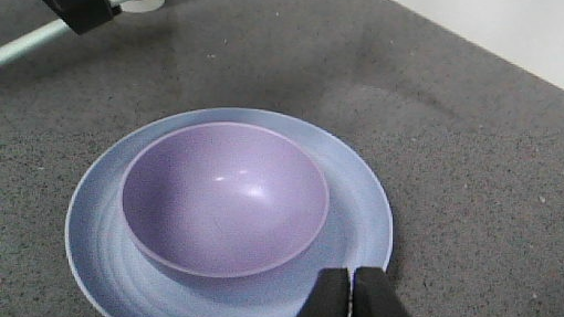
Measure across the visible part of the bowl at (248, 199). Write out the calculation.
Real span ~ 12.8 cm
Edges: (119, 199), (327, 199)
Span in the image = 327 - 119 = 208 px
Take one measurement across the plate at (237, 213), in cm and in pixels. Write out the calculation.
Real span ~ 21.7 cm
Edges: (100, 313), (340, 140)
Span in the image = sqrt((340 - 100)**2 + (313 - 140)**2) = 296 px
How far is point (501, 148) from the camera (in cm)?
52.8
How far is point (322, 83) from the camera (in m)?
0.549
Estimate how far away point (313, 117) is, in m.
0.510
